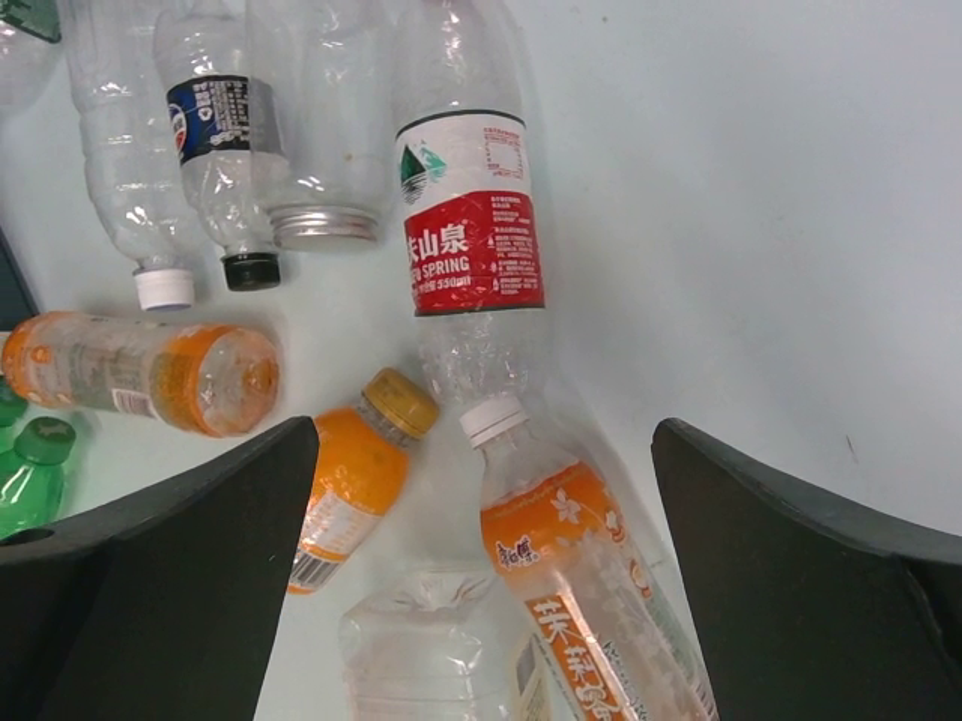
Query: Relative to the TCP, is the orange drink bottle at (620, 652) off to the right?
A: Yes B: No
Result: A
Query: how far left-right is the green bottle at (32, 469) relative to the hand
A: right by 30.6 centimeters B: left by 30.6 centimeters
Result: B
Query: For this image, determine the depth of the stubby orange-filled bottle at (366, 439).
A: 29.0 centimeters B: 55.9 centimeters
Result: A
Query: Compute the depth of the orange drink bottle at (620, 652) in camera coordinates.
A: 11.9 centimeters B: 23.7 centimeters C: 3.0 centimeters D: 6.0 centimeters
Result: B
